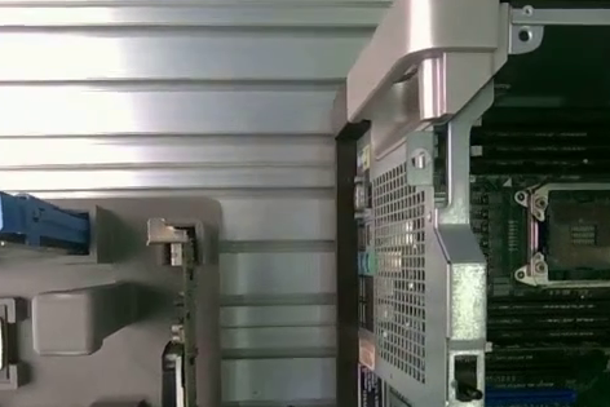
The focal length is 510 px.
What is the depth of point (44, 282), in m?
0.37
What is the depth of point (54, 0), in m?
0.37
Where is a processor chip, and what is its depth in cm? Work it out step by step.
Location: (583, 226)
Edges: (584, 191), (584, 279)
Size in pixels = 279 - 191 = 88 px
Actual size ≈ 6.4 cm
Depth = focal length * actual size / size in pixels = 510 * 6.4 / 88 = 37.1 cm
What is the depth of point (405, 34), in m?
0.22
